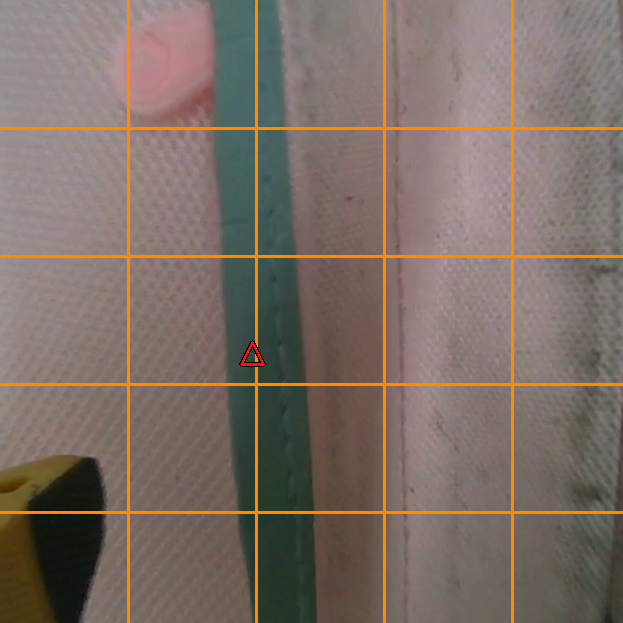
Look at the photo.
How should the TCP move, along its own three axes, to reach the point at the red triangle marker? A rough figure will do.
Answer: Left: 1 cm, up: 2 cm and forward: 1 cm.
